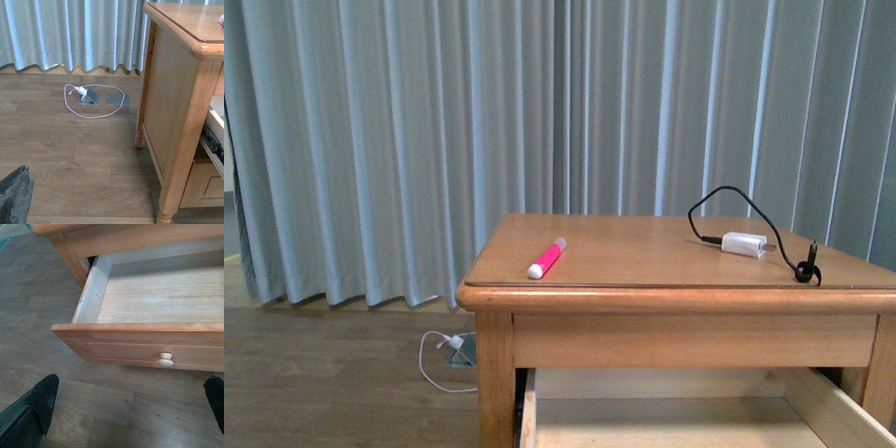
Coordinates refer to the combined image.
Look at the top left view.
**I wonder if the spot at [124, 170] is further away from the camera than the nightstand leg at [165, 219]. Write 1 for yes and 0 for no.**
1

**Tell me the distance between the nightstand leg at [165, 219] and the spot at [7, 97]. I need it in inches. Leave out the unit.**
42.0

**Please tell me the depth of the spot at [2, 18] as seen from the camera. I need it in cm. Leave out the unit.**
145.0

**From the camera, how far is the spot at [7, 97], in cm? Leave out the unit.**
135.0

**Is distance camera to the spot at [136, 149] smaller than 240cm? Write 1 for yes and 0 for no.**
1

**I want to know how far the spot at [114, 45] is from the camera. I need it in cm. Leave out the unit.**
158.6

